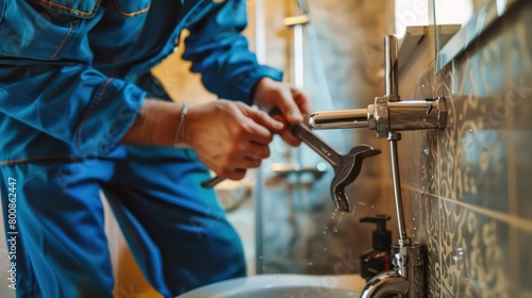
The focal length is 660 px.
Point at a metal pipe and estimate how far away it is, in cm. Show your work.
Location: (393, 135)
Edges: (388, 35), (401, 244)
Span in pixels = √((401 − 388)² + (244 − 35)²) = 209 px
Physical span ≈ 32.0 cm
Depth = focal length × physical span / span in pixels = 660 × 32.0 / 209 = 101.1 cm
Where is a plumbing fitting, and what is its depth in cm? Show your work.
Location: (386, 116)
Edges: (309, 121), (446, 112)
Span in pixels = √((446 − 309)² + (121 − 112)²) = 137 px
Physical span ≈ 19.8 cm
Depth = focal length × physical span / span in pixels = 660 × 19.8 / 137 = 95.4 cm
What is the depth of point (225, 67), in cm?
136.1
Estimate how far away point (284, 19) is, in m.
1.417
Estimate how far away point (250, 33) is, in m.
1.386
